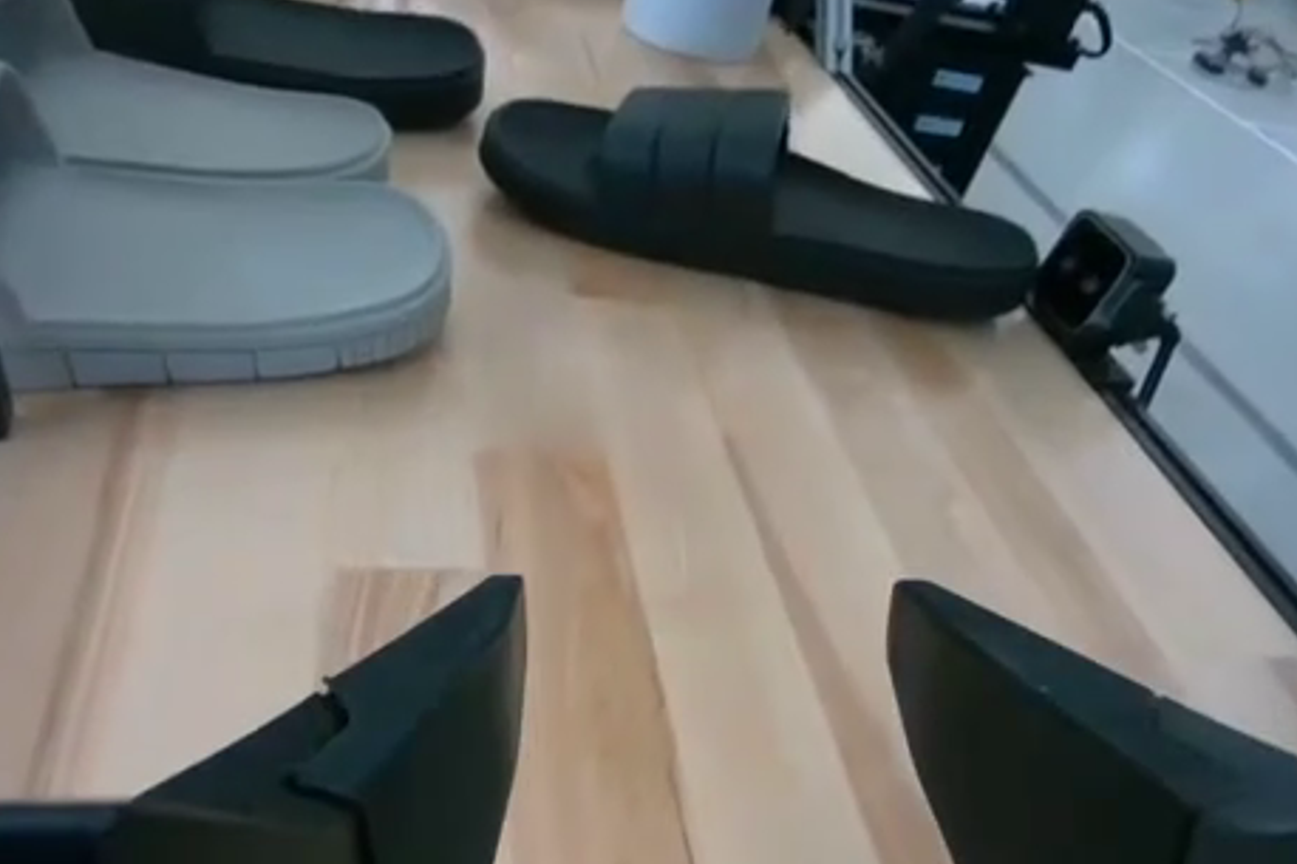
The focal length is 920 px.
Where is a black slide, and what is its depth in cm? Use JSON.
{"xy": [666, 179], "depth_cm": 35.9}
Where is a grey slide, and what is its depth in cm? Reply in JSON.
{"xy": [171, 279], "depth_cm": 28.5}
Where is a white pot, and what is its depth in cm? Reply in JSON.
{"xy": [712, 18], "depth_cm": 57.0}
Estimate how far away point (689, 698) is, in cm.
22.0
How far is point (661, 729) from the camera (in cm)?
21.4
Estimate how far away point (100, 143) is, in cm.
32.7
